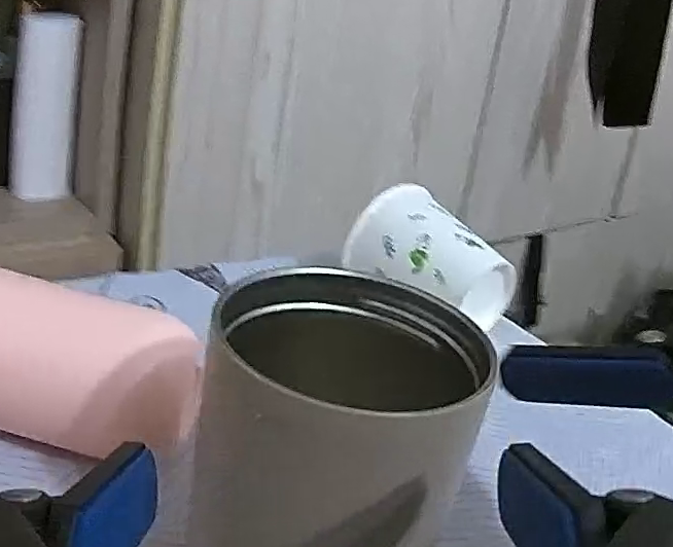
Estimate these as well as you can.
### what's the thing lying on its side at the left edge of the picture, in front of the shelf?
it's a smooth pink cylindrical object, like a cup or bottle.

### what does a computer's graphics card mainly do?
renders images for the display

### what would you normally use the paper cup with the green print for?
holding drinks

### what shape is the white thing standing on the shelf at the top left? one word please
cylinder

### Depth estimate for the grey steel cup at pixel (331, 466), please. Reply in plain English.
The grey steel cup at pixel (331, 466) appears at a camera distance of 17.5 cm.

